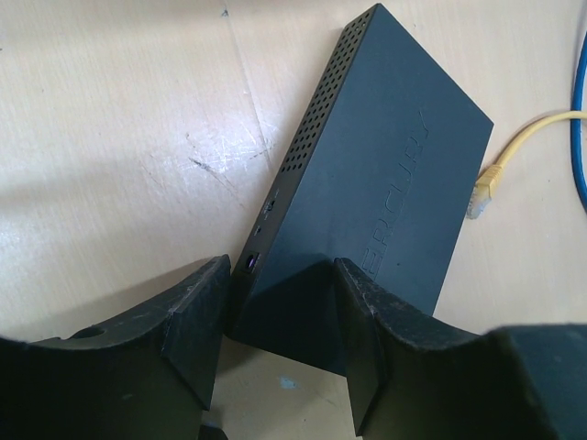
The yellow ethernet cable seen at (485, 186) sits 22.5 centimetres from the camera.
